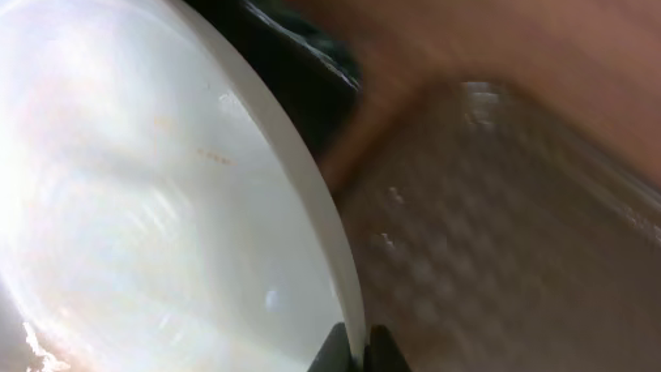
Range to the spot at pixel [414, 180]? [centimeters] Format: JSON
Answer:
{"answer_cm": 27}
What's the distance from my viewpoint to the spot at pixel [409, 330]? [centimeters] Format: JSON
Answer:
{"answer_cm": 26}
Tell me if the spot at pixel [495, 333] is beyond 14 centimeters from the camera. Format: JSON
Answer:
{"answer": true}
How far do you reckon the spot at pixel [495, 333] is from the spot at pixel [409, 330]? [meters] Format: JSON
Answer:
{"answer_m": 0.05}
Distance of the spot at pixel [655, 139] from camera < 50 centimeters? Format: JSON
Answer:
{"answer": true}
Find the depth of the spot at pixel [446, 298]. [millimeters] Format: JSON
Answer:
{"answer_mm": 256}
